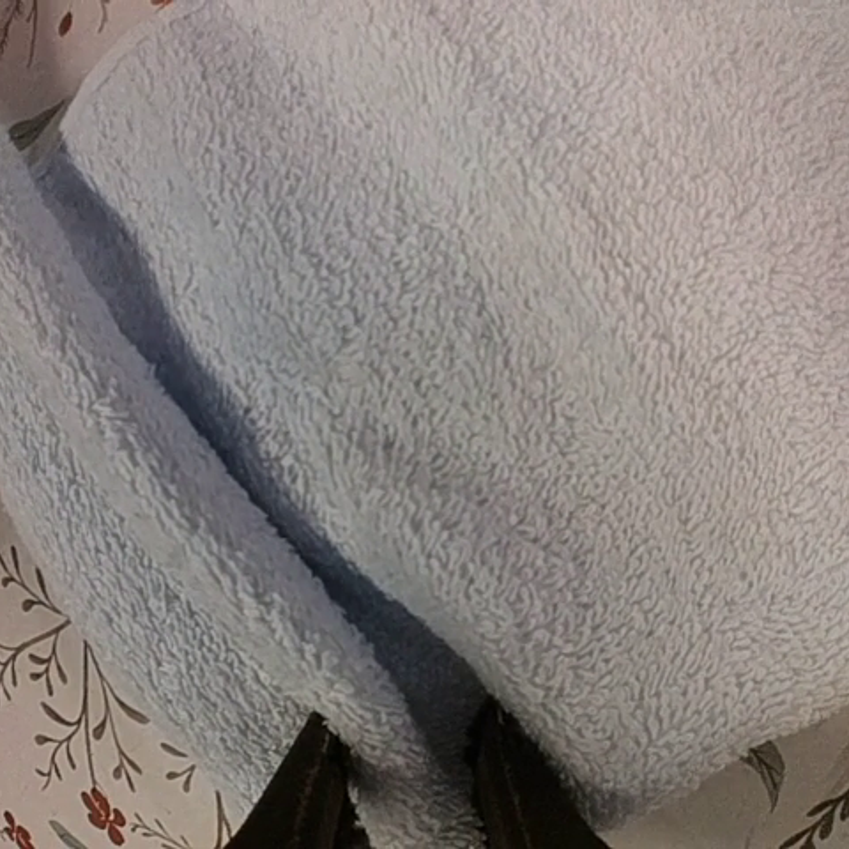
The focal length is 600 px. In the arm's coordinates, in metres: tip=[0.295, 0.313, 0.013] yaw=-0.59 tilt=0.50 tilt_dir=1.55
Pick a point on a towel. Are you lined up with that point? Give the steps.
Towel: at (428, 354)
Going straight down, the gripper lands at: (410, 728)
Gap right in the picture ≈ 0.005 m
Gap up in the picture ≈ 0.062 m
Picture right, in the arm's axes = (cos(yaw), sin(yaw)) = (cos(-0.59), sin(-0.59)) = (0.831, -0.556)
Picture up, in the arm's axes = (-sin(yaw), cos(yaw)) = (0.556, 0.831)
Move = gap right × picture right + gap up × picture up = 0.005 × (0.831, -0.556) + 0.062 × (0.556, 0.831) = (0.039, 0.049) m
Target = tip + move = (0.295, 0.313) + (0.039, 0.049) = (0.334, 0.362) m
Distance to move = √(0.039² + 0.049²) = 0.063 m
Lined up (within 0.02 m)? 0.063 ≥ 0.02, so no
